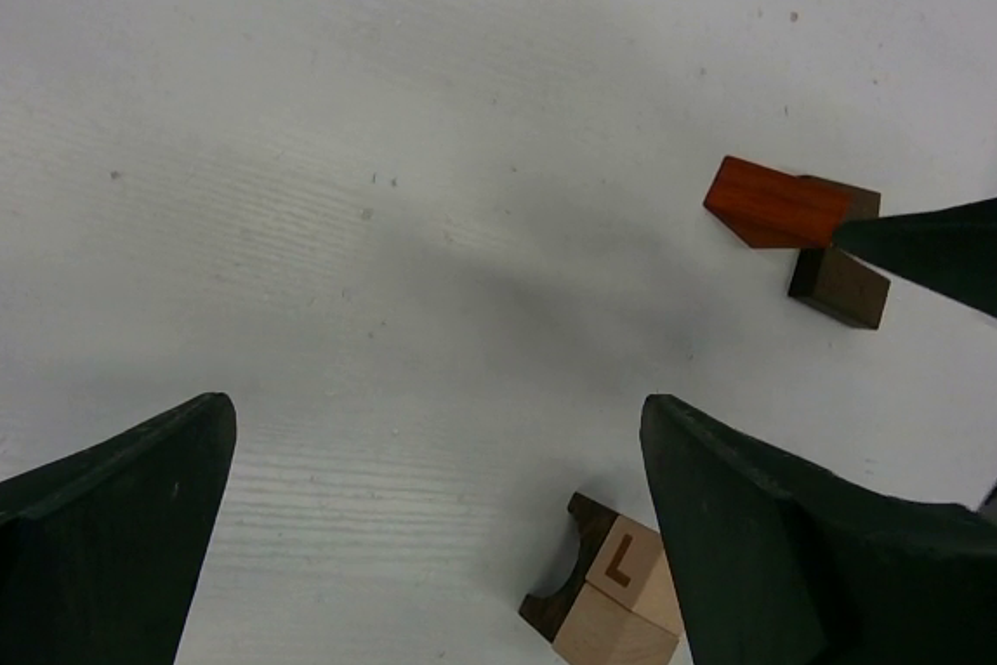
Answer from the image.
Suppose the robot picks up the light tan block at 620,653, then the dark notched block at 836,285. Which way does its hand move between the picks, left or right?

right

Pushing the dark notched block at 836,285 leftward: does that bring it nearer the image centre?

yes

